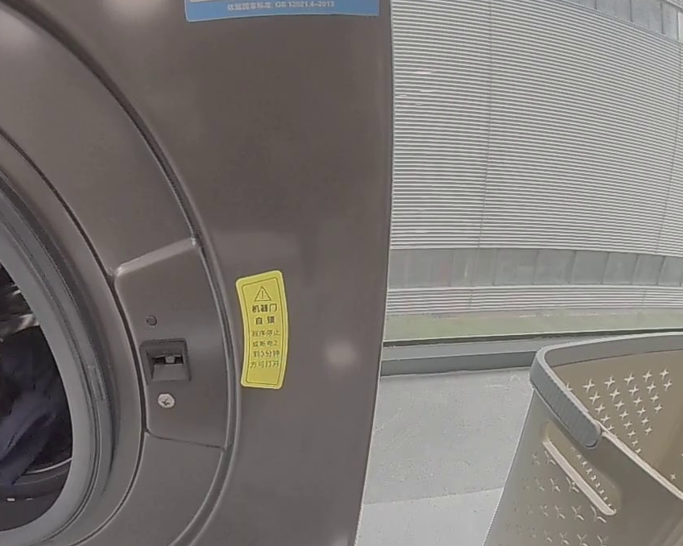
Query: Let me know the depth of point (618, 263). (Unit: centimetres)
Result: 122.3 cm
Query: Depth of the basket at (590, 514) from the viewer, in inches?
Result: 13.1 in
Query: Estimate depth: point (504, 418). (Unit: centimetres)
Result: 91.2 cm
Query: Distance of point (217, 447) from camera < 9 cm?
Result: no
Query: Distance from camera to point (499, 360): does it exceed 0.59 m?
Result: yes
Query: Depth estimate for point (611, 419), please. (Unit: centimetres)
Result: 53.8 cm
